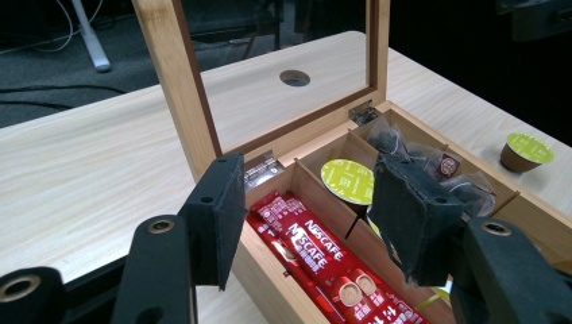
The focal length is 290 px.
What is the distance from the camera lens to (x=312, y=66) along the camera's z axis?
0.849ft

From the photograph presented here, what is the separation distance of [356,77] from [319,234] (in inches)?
6.48

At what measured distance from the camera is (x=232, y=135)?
22.2 centimetres

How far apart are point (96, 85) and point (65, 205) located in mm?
1360

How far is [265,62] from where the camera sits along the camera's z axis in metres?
0.229

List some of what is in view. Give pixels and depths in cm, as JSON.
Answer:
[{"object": "green capsule", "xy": [347, 181], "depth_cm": 23.7}, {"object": "red coffee sticks", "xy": [317, 259], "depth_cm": 20.7}]

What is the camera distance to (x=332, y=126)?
280 mm

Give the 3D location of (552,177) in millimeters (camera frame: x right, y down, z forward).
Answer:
(349, 20, 381)

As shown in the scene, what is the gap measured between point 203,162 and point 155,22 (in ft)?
0.297

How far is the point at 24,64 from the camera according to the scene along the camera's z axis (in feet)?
4.659

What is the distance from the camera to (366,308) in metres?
0.188

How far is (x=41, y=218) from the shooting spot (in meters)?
0.263

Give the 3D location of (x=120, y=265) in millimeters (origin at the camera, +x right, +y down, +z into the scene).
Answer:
(-37, 23, 66)

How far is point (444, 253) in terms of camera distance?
7.4 centimetres

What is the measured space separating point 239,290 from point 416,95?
16.13 inches

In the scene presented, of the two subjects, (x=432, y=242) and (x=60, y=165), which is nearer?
(x=432, y=242)

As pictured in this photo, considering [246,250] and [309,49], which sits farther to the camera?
[309,49]

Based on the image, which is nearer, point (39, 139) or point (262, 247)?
point (262, 247)
